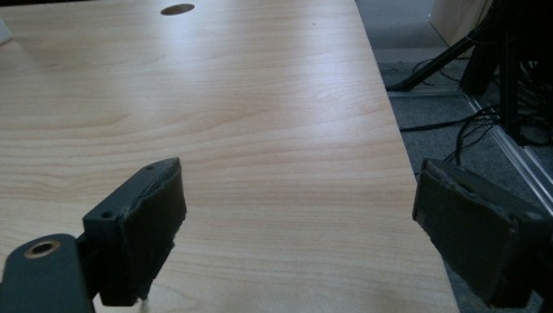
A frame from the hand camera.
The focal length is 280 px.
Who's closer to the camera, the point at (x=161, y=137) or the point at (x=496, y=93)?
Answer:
The point at (x=161, y=137).
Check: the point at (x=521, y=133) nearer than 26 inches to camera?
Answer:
No.
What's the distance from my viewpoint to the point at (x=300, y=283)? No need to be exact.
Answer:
Roughly 5 inches.
